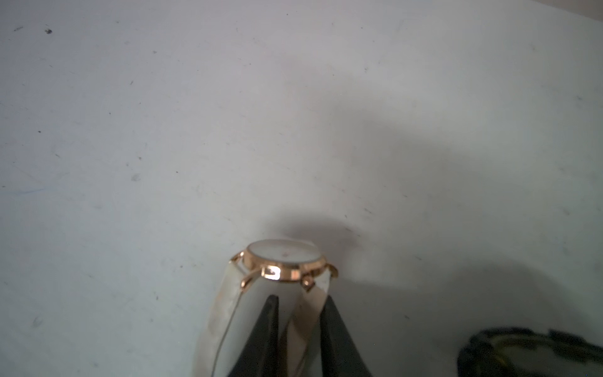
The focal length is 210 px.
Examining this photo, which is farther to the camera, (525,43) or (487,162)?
(525,43)

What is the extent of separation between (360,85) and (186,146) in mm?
119

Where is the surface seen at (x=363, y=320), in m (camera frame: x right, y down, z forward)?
(0.029, 0.057, 0.096)

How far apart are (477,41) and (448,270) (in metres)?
0.178

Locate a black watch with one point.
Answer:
[522,352]

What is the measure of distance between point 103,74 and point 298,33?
0.457 ft

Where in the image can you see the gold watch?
(283, 261)

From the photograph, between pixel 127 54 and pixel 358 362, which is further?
pixel 127 54

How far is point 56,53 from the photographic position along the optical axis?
5.80 inches

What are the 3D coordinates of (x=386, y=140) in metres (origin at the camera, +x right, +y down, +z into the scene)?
(0.054, -0.026, 0.131)

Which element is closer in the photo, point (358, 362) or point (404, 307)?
point (358, 362)

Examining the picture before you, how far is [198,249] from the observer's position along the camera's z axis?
102 mm

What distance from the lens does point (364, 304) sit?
0.098m

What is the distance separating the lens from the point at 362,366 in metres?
0.060

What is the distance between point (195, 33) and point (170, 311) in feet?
0.574

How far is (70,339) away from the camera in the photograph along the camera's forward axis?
8.7cm

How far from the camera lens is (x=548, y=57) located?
16.8 cm

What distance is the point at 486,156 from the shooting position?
0.425ft

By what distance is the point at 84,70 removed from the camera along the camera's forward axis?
0.467 ft
